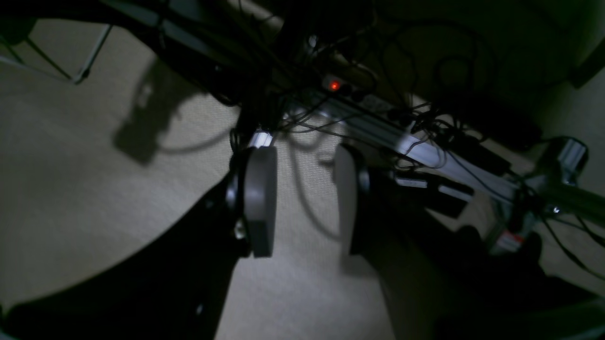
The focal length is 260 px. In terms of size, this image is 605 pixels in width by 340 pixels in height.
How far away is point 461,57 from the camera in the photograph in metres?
0.309

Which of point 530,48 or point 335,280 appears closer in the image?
point 530,48

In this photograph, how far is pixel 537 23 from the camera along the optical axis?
29.2cm

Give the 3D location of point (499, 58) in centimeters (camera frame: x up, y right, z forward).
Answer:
(13.3, 23.2, 30.4)

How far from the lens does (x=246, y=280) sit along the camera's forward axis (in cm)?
39.6

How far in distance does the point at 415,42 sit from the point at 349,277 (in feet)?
1.078

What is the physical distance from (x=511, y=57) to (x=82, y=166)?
24.25 inches

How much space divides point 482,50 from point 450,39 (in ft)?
0.130

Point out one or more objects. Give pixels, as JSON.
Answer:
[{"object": "red light", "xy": [335, 86]}]

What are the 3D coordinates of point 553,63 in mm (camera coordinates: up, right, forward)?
(124, 291, 296)

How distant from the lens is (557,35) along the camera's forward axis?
11.40 inches

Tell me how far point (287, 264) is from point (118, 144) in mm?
315

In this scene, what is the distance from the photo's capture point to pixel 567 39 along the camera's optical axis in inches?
11.35

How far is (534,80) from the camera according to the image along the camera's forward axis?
302 mm

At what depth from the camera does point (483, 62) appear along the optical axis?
1.008ft

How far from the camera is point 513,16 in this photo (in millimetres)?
296
